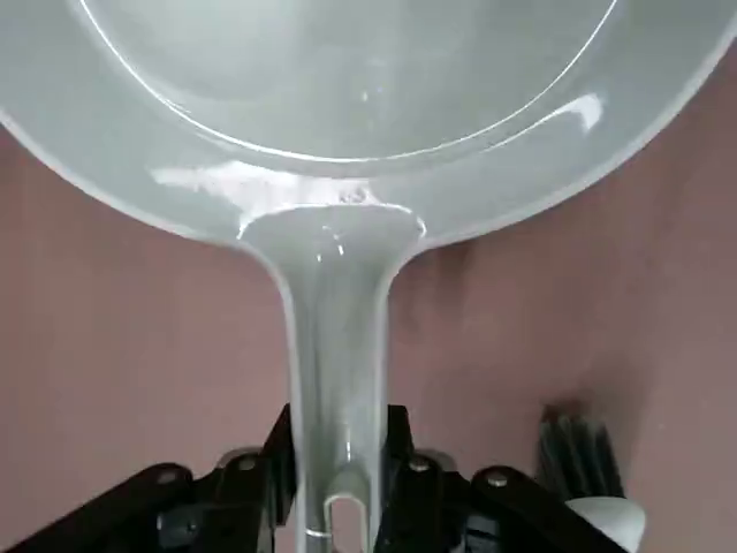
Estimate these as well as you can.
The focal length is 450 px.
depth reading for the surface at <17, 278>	23.8 centimetres
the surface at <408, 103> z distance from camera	15.0 centimetres
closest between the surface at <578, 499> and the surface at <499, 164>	The surface at <499, 164>
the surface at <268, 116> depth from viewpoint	15.2 centimetres
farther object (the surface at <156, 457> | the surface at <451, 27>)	The surface at <156, 457>
